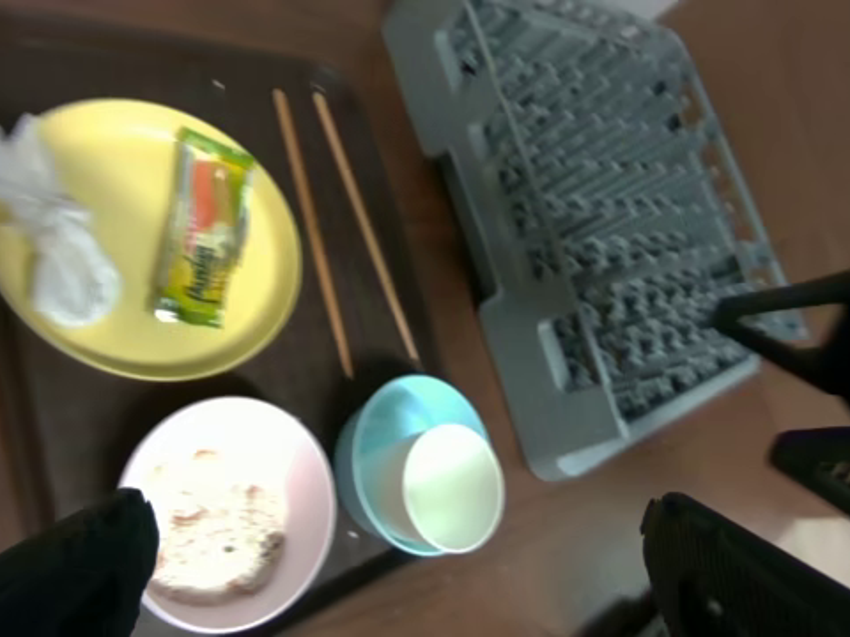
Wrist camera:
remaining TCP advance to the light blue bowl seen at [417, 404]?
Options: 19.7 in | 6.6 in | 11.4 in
11.4 in
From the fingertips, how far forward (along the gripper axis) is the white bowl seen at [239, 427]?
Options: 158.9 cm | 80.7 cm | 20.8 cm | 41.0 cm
20.8 cm
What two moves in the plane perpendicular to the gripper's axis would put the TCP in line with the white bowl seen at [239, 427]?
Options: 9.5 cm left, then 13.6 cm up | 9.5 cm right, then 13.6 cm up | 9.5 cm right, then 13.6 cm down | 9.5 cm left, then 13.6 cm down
9.5 cm left, then 13.6 cm down
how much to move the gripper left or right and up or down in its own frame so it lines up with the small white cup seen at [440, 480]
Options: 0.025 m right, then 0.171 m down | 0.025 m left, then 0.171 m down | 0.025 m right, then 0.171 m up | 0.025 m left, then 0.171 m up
0.025 m right, then 0.171 m down
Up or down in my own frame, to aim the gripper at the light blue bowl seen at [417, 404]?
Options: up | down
down
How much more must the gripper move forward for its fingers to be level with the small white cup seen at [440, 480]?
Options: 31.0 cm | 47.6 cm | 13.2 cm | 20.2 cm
20.2 cm
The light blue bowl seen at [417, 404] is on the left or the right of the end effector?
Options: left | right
right
